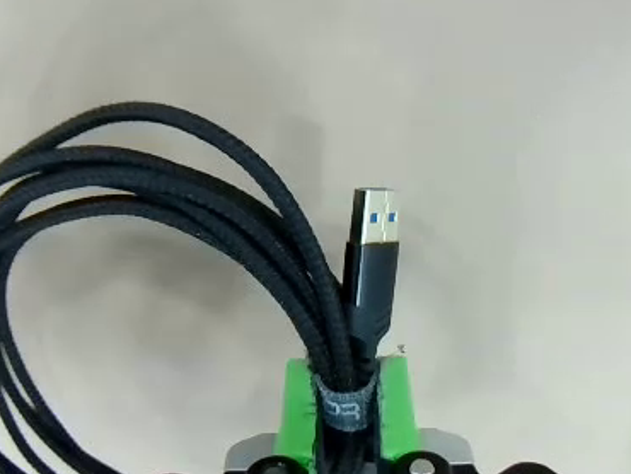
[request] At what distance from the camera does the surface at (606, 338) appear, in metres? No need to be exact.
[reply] Approximately 0.20 metres.
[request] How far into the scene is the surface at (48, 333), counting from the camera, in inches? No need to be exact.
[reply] Approximately 9 inches.
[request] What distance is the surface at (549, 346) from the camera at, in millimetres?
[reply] Approximately 204 millimetres.
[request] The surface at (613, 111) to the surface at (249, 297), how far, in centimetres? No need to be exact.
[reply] Approximately 13 centimetres.
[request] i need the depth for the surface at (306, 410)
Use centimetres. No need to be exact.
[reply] Approximately 12 centimetres.
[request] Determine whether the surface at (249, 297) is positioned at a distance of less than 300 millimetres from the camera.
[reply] Yep.
